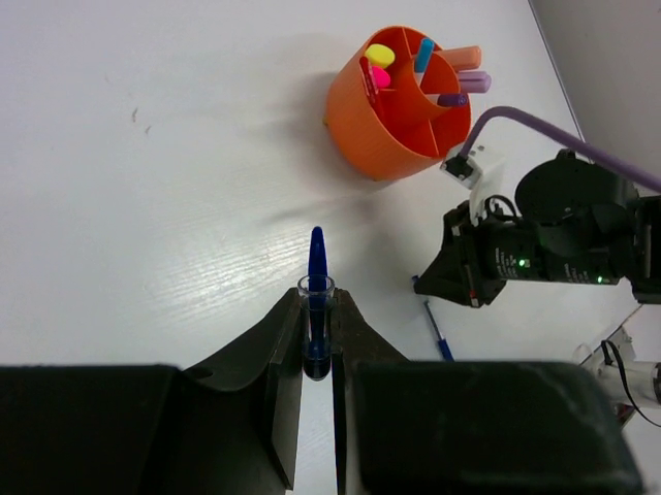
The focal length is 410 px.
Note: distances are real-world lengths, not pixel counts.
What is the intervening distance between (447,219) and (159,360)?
0.963ft

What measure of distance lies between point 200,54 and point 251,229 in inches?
7.37

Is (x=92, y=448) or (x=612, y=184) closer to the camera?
(x=92, y=448)

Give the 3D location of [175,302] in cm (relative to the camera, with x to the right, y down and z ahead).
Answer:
(-13.9, 4.8, 35.1)

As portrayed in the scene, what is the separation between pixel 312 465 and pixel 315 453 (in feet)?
0.04

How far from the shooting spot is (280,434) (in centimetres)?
8.7

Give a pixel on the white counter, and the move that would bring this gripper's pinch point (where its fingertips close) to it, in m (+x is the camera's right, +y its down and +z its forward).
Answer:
(155, 206), offset (-0.152, -0.055, 0.209)

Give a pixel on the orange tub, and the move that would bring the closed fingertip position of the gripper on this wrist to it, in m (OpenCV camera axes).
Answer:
(362, 124), offset (0.034, -0.141, 0.251)

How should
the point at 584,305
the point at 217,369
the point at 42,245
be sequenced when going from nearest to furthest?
the point at 217,369
the point at 42,245
the point at 584,305

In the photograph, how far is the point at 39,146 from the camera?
12.70 inches

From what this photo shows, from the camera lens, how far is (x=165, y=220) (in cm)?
36.0

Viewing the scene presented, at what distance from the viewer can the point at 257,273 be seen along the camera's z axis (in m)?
0.39

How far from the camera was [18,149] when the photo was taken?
12.40 inches

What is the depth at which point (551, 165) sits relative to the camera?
0.984ft

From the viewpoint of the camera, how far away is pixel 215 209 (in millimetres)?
385

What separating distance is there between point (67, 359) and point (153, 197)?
0.482 feet

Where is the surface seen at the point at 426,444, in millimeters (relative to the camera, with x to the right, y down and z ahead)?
(7, 15, 30)

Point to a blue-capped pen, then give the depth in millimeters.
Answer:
(317, 253), 132 millimeters

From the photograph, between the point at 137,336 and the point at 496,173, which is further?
the point at 496,173

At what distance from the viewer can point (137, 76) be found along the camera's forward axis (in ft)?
1.22
